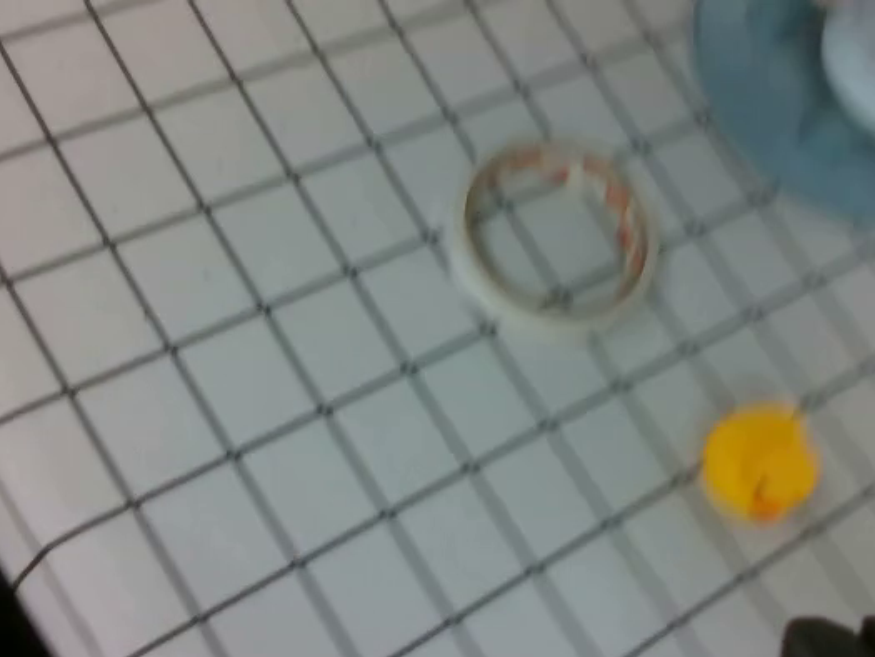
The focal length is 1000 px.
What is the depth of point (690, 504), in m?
0.416
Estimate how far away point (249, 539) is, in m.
0.360
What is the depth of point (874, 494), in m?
0.448
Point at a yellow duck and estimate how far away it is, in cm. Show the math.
Pixel: (759, 462)
Opposite edges: (739, 411), (778, 520)
Size in the image = sqrt((778 - 739)^2 + (520 - 411)^2) = 116 px
True size: about 4.7 cm
Depth = focal length * true size / size in the image = 1000 * 4.7 / 116 = 40.5 cm
